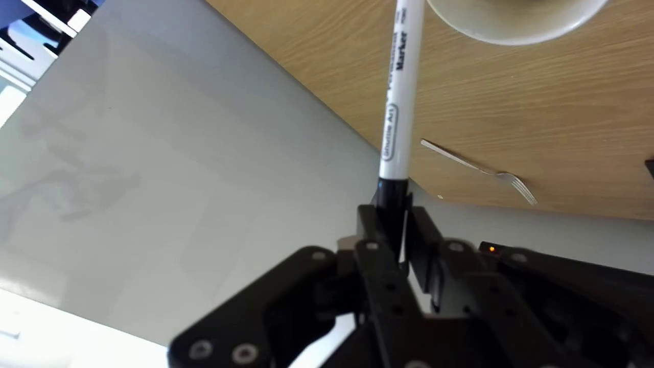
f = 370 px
depth from camera for point column 512, row 326
Report lengths in centimetres.
Answer: 8.2 centimetres
depth from camera for point column 60, row 243
Report lengths in centimetres.
Answer: 63.6 centimetres
depth from camera for point column 281, row 143
Report lengths in centimetres.
Answer: 83.3 centimetres
depth from camera for point column 160, row 279
Report lengths in centimetres.
Answer: 72.3 centimetres
depth from camera for point column 84, row 315
Report lengths in centimetres.
Answer: 66.1 centimetres
depth from camera for point column 188, row 168
Report lengths in centimetres.
Answer: 73.5 centimetres
Straight-line distance, point column 60, row 243 to point column 84, row 315? Report lengths in centimetres.
Answer: 13.6 centimetres
